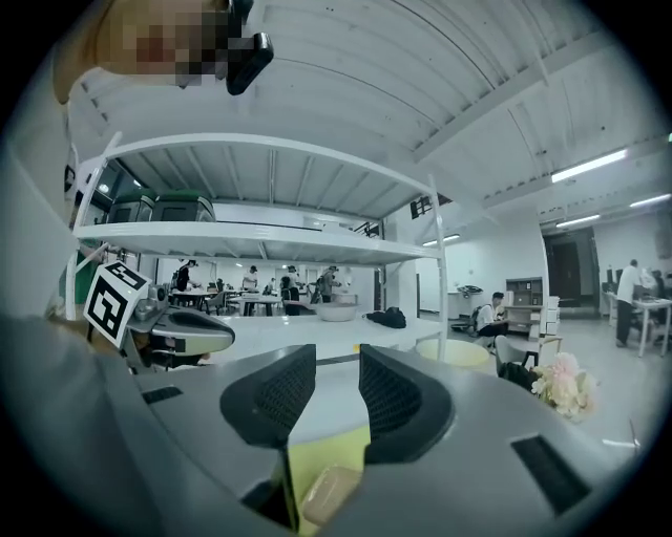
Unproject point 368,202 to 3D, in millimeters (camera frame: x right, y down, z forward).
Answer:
(238, -489, 1124)

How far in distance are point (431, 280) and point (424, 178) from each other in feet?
12.350

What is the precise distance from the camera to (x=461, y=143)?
1311 millimetres

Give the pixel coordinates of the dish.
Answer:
[331,492]

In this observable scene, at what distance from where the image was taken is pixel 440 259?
0.845 m

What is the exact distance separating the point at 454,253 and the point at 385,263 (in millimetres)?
4087

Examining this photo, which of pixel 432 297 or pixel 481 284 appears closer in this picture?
pixel 481 284

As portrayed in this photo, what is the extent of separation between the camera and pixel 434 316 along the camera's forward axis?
4.325m

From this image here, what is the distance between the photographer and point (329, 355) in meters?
0.551

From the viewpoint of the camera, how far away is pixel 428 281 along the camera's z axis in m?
4.706

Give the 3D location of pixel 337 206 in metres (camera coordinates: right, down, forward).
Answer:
(0.010, -0.488, 1.194)

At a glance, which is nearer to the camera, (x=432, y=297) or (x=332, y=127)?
(x=332, y=127)

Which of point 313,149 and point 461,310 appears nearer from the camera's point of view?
point 313,149

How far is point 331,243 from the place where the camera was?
23.41 inches

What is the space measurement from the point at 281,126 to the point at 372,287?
10.790 feet

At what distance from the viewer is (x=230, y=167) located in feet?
2.171

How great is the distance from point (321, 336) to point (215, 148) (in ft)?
3.298

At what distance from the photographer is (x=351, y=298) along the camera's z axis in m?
3.909
